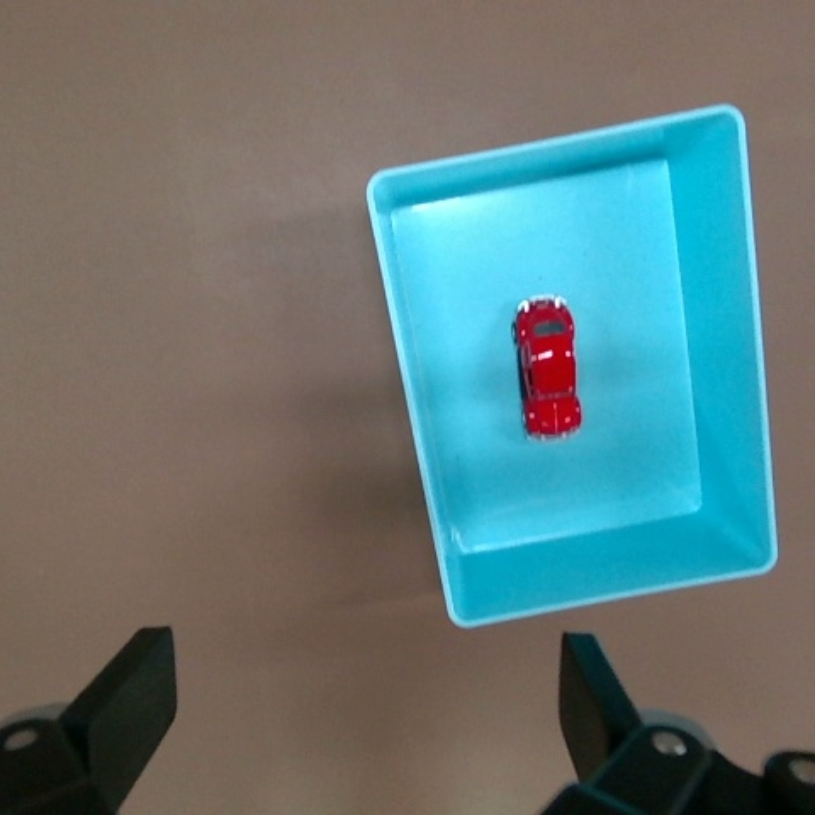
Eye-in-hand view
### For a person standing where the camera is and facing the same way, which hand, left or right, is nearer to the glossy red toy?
right

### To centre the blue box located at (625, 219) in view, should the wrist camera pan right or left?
right

